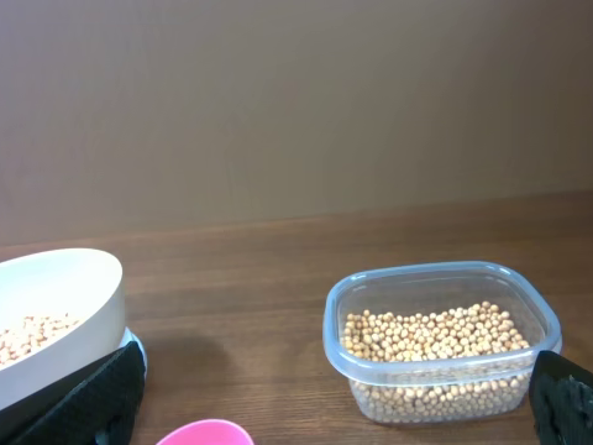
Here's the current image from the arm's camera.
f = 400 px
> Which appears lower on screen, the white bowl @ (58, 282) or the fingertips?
The fingertips are lower in the image.
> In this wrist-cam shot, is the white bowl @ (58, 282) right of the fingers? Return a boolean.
False
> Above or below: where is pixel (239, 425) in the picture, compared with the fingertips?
In the picture, pixel (239, 425) is below the fingertips.
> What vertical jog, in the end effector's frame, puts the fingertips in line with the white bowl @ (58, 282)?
Move 0.132 metres down.
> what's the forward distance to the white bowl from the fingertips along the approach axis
About 0.237 metres, forward only.
